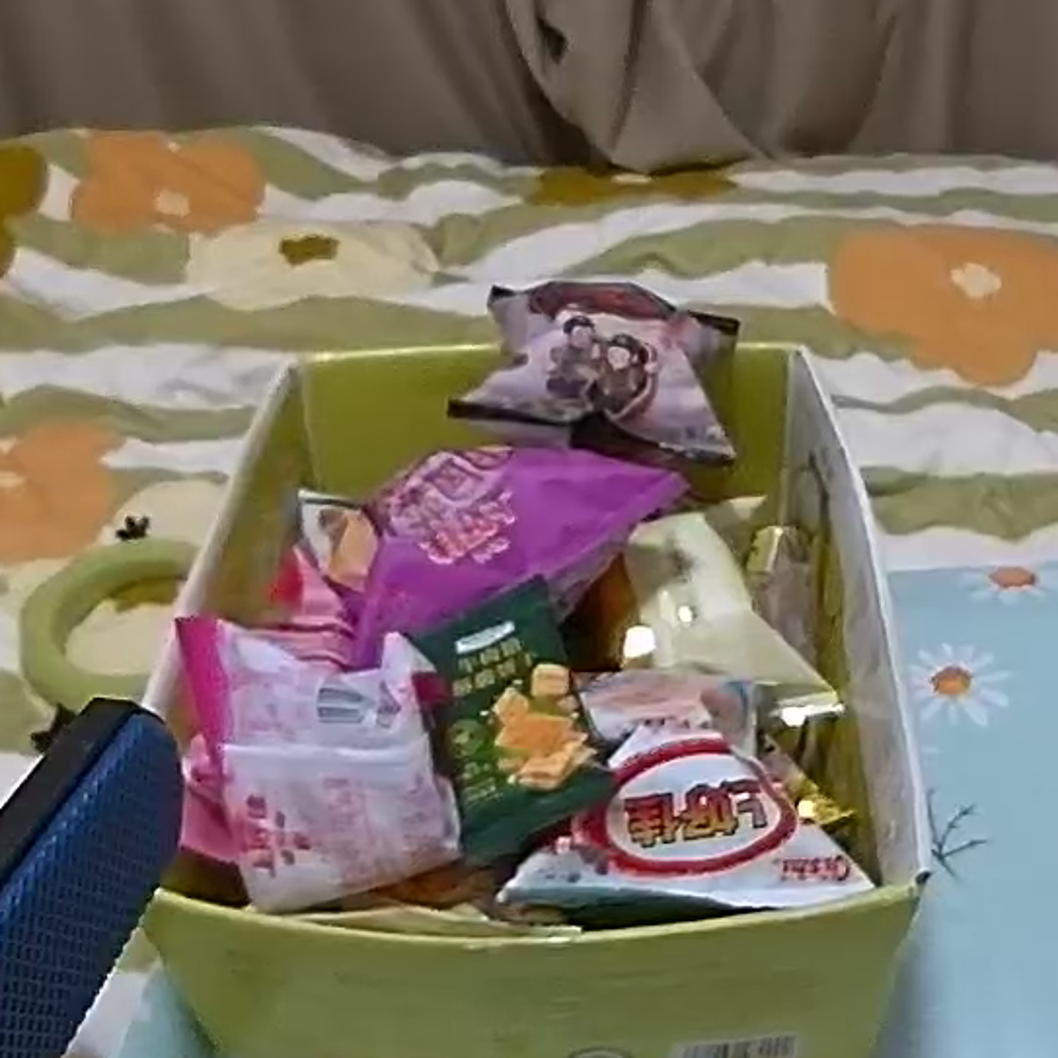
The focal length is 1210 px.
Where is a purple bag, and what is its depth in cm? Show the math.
Pixel: (478, 523)
Edge pixels: (371, 566), (682, 483)
Apparent size = sqrt((682 - 371)^2 + (566 - 483)^2) = 322 px
Real size: about 11.7 cm
Distance from the camera = focal length * real size / apparent size = 1210 * 11.7 / 322 = 44.0 cm
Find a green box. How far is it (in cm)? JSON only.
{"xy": [749, 998], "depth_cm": 33.1}
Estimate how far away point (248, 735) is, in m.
0.350
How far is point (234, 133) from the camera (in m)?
1.428
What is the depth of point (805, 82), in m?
1.507
